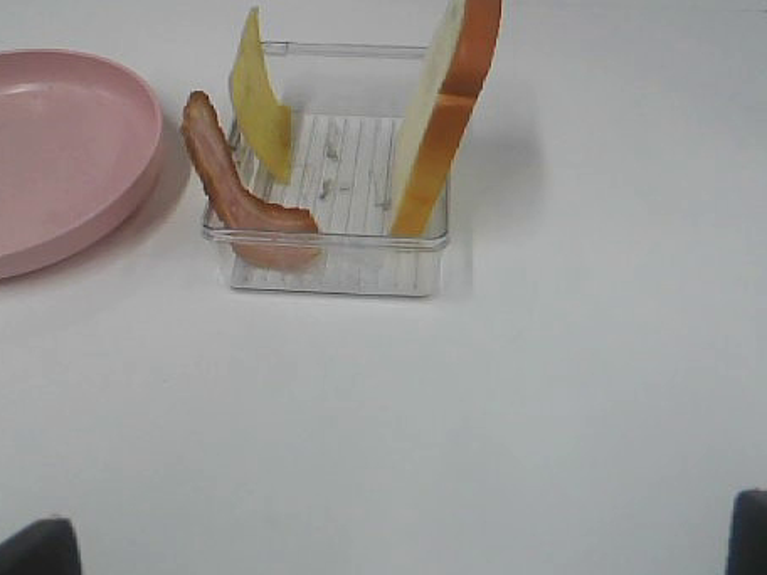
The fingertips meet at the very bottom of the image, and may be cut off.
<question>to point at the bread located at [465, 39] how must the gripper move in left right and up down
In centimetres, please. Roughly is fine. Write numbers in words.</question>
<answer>Four centimetres right, six centimetres up</answer>
